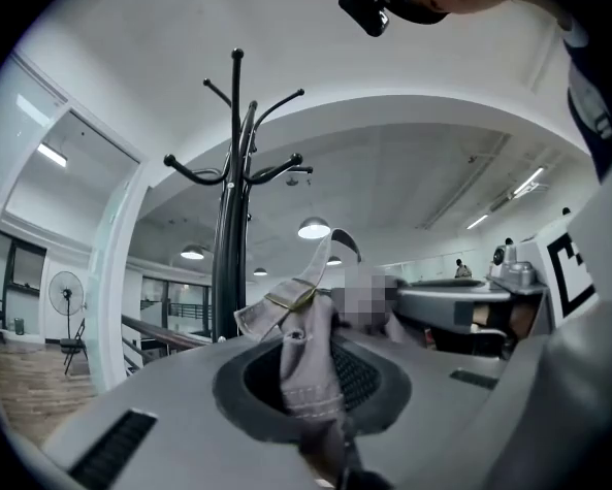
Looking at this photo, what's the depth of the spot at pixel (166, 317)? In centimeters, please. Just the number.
333.9
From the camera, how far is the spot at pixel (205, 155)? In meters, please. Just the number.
0.940
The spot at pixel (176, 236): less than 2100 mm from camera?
no
